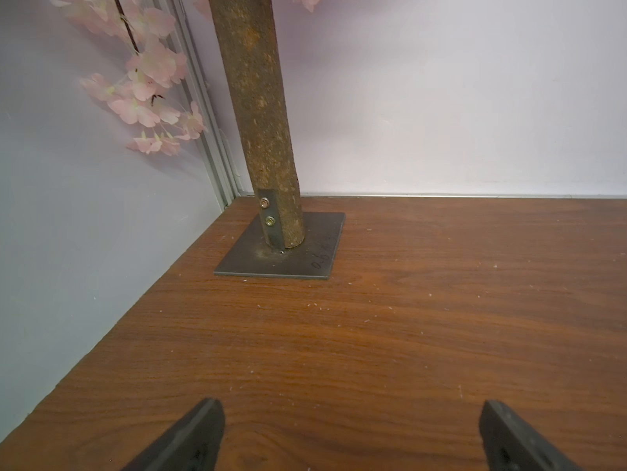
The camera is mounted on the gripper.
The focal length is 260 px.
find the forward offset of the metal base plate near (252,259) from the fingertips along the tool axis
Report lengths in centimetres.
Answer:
23.0 centimetres.
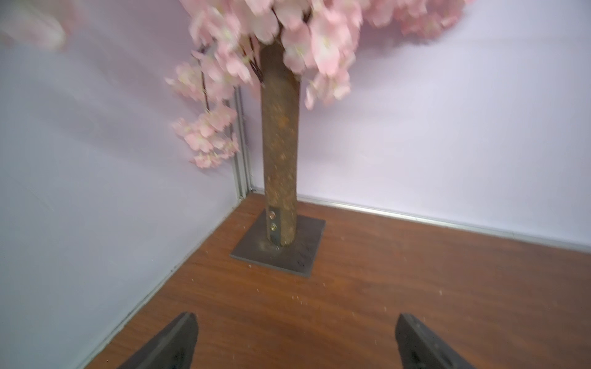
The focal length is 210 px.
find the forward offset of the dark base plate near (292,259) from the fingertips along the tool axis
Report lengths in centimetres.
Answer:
19.8 centimetres.
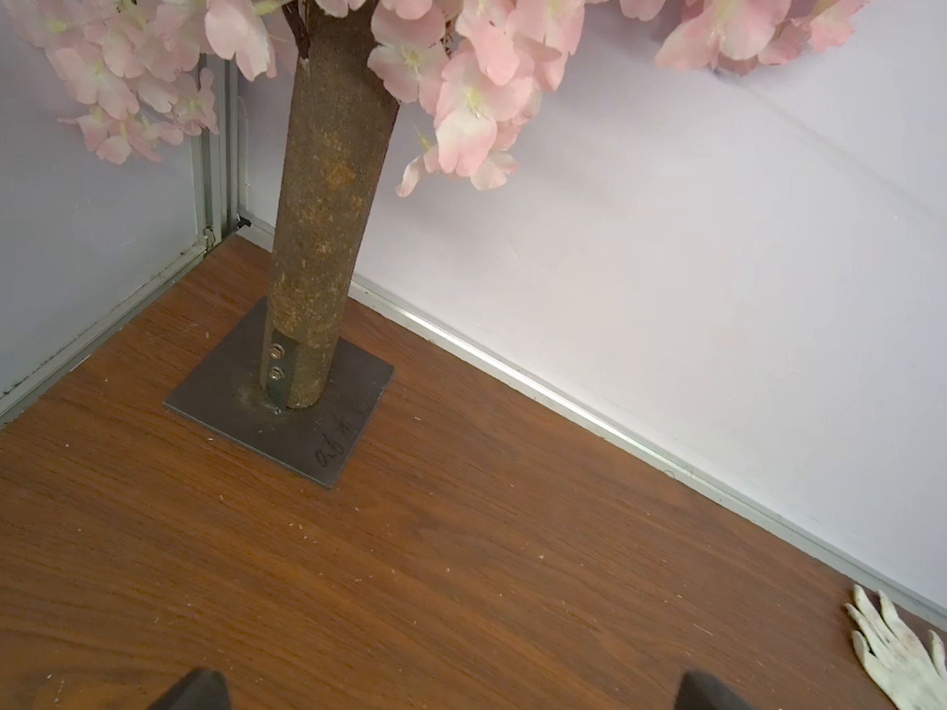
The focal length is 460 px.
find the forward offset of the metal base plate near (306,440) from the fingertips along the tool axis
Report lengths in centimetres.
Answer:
26.8 centimetres.
